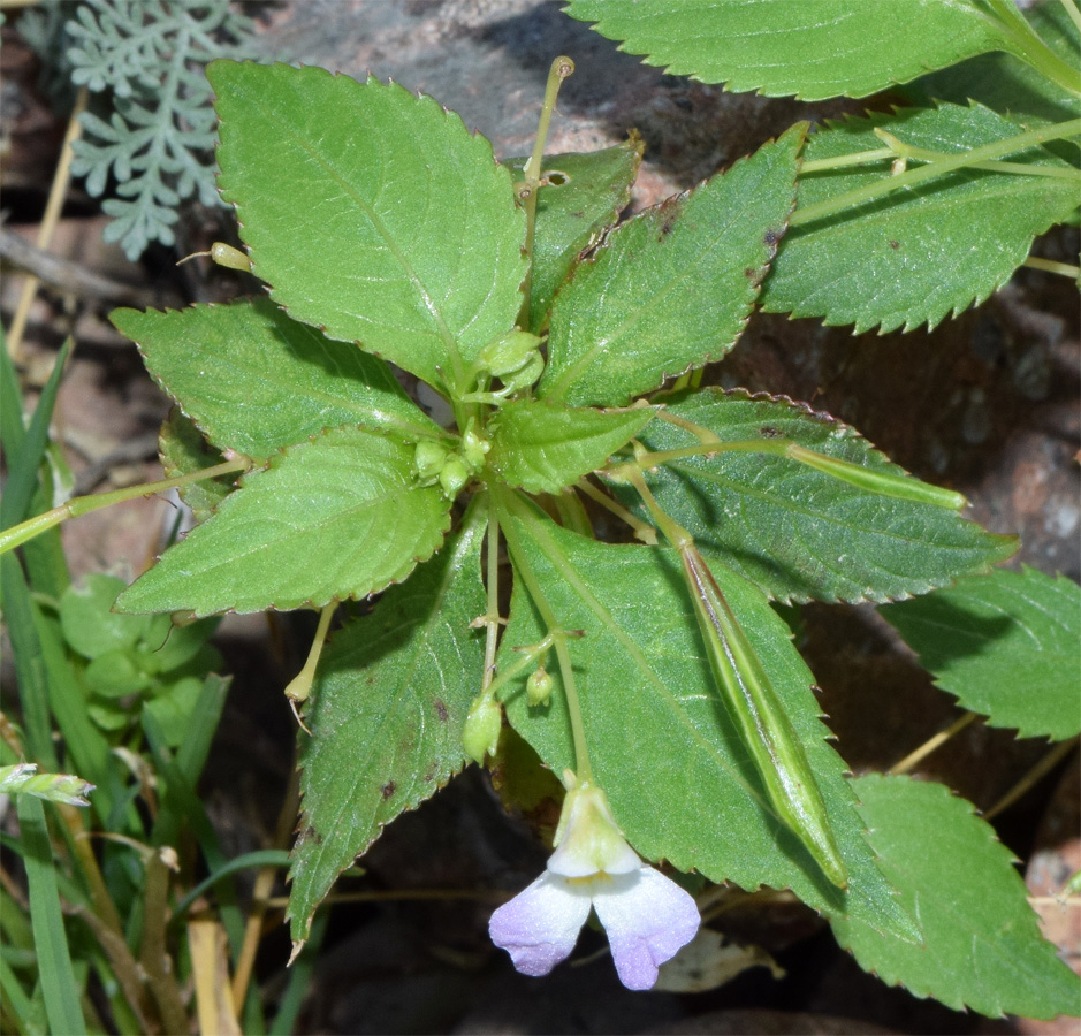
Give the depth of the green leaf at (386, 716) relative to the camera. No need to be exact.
0.12 meters.
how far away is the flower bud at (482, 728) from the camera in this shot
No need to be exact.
0.11 meters.
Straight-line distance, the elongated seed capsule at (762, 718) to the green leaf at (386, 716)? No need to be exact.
0.03 meters.
